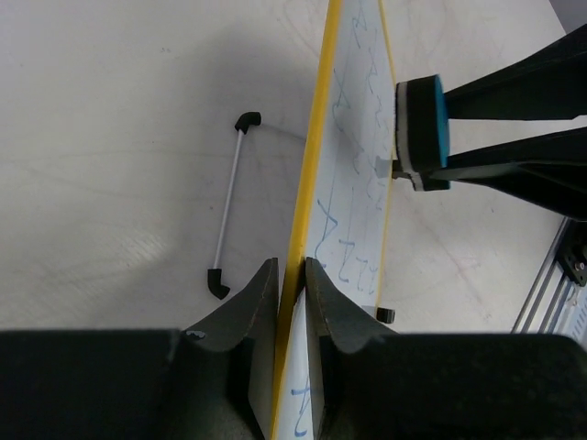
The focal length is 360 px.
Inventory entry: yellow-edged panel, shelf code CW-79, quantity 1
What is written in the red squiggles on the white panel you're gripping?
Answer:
The squiggles are blue, not red.
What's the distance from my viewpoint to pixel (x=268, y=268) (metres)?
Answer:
Relative to the camera, pixel (x=268, y=268) sits at a depth of 0.130 metres.
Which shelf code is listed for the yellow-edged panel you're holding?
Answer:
The listed shelf code is CW-79.
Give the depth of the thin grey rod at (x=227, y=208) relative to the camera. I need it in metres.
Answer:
From the lens, the thin grey rod at (x=227, y=208) is about 0.292 metres away.
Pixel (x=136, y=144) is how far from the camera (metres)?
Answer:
The distance between the lens and pixel (x=136, y=144) is 0.266 metres.
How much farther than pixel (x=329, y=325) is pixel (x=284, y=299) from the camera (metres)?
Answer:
Pixel (x=284, y=299) is farther from the camera than pixel (x=329, y=325) by 0.051 metres.
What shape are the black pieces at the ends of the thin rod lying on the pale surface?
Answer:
Bent, like elbows.
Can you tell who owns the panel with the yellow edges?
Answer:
No, the photo can't show that.
